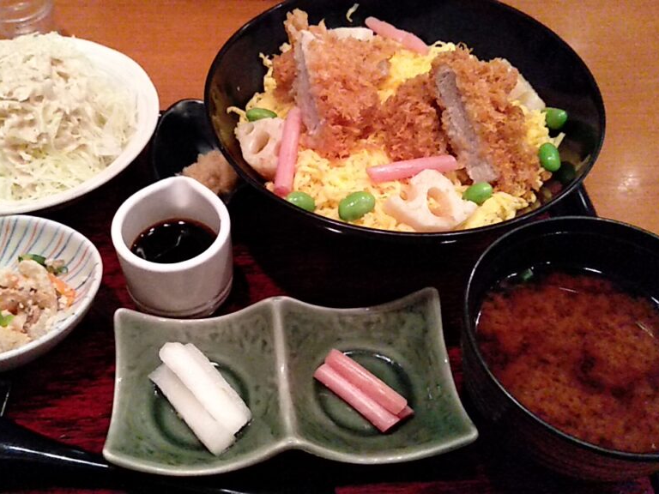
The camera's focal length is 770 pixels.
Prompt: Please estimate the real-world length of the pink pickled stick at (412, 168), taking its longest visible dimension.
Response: roughly 4.4 cm

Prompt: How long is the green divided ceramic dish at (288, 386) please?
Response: roughly 13.8 cm

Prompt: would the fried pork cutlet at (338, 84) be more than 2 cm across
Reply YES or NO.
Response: YES

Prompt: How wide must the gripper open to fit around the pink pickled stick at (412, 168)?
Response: roughly 0.8 cm

